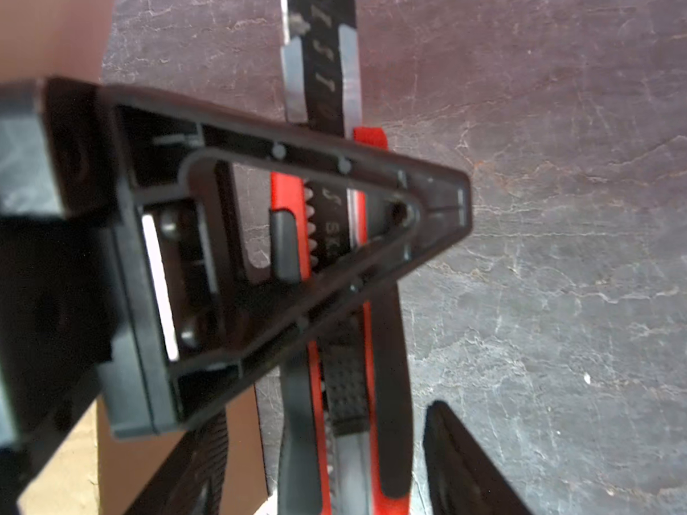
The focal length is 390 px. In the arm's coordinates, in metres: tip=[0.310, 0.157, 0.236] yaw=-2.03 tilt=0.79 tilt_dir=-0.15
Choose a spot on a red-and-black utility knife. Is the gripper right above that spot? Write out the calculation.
Red-and-black utility knife: at (347, 444)
Spot straight below the gripper: (320, 422)
Error right in the picture ≈ 0.005 m
Error up in the picture ≈ -0.005 m
Picture right, in the arm's axes = (cos(yaw), sin(yaw)) = (cos(-2.03), sin(-2.03)) = (-0.443, -0.896)
Picture up, in the arm's axes = (-sin(yaw), cos(yaw)) = (0.896, -0.443)
Move = error right × picture right + error up × picture up = 0.005 × (-0.443, -0.896) + (-0.005) × (0.896, -0.443) = (-0.007, -0.002) m
Goal = tip + move = (0.310, 0.157) + (-0.007, -0.002) = (0.303, 0.155) m
Distance to move = √((-0.007)² + (-0.002)²) = 0.007 m
Lined up (within 0.02 m)? 0.007 < 0.02, so yes
